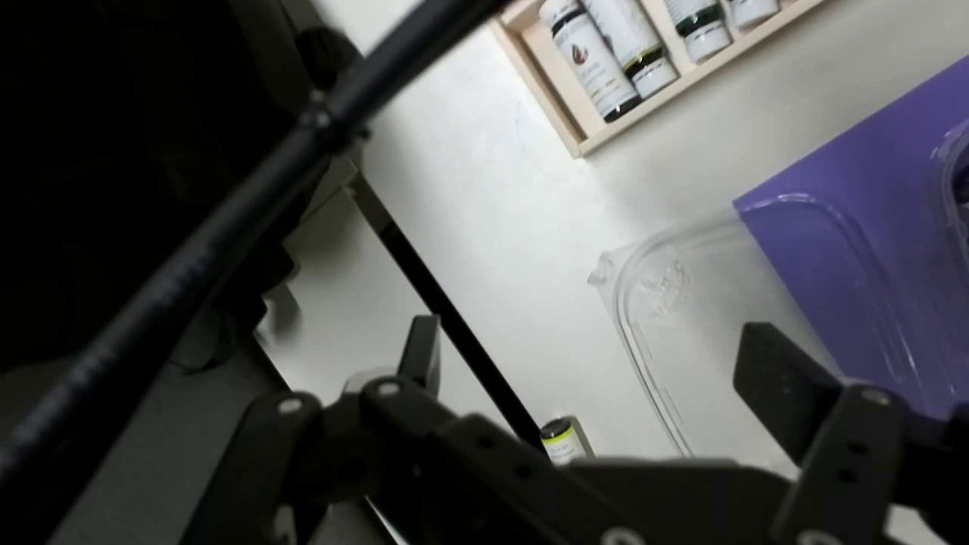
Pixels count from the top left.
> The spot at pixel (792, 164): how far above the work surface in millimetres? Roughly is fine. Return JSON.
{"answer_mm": 0}
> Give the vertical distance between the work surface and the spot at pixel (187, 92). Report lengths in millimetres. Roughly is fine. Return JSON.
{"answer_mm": 90}
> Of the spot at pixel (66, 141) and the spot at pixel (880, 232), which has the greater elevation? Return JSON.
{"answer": "spot at pixel (66, 141)"}
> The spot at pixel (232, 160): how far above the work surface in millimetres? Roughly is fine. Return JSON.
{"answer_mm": 69}
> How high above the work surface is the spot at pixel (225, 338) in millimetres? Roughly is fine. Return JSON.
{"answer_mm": 52}
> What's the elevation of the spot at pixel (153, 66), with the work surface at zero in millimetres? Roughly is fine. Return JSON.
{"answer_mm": 107}
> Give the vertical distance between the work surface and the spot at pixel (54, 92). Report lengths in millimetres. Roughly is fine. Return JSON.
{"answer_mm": 154}
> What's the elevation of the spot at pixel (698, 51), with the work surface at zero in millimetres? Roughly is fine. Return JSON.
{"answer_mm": 17}
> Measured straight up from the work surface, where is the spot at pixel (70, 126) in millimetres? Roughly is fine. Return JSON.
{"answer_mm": 149}
